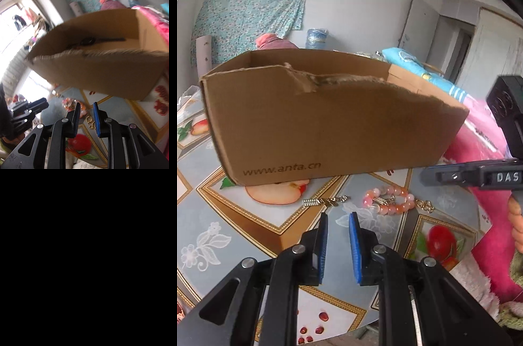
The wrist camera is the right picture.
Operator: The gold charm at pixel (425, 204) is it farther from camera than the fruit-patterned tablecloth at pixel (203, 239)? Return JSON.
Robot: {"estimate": true}
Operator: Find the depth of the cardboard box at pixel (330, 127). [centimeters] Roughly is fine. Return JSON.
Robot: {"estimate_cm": 13}
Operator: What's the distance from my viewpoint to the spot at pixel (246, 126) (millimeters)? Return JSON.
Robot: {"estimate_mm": 98}
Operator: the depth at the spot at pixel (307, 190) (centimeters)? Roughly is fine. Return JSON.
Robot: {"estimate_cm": 16}
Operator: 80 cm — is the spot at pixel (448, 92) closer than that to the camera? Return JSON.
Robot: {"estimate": true}
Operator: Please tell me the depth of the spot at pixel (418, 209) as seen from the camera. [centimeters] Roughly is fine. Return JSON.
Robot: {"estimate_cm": 18}
